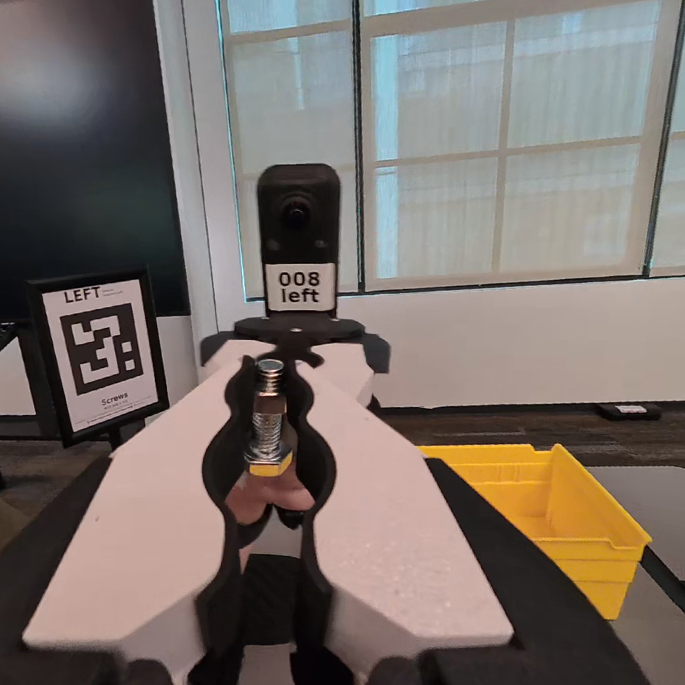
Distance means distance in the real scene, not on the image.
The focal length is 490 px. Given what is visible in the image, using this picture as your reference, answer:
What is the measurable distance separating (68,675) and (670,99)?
11.445ft

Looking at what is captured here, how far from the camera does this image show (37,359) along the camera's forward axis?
161.1 cm

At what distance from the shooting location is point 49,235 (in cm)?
147.5

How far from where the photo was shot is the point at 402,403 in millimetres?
3112

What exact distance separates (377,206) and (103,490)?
9.866ft

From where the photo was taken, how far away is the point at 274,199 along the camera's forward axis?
0.266 metres

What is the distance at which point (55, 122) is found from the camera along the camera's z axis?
1407mm

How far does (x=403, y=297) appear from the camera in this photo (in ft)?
9.838

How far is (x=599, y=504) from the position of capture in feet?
1.797

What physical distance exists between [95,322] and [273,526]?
1.732 feet

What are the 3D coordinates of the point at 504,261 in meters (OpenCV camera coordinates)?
(0.887, -0.429, 3.042)

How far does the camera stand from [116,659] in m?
0.054

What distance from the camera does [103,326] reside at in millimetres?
897

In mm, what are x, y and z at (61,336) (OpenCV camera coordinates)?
(-508, -7, 828)

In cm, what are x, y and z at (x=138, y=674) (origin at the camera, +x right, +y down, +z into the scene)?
(-2.5, 4.0, 5.2)
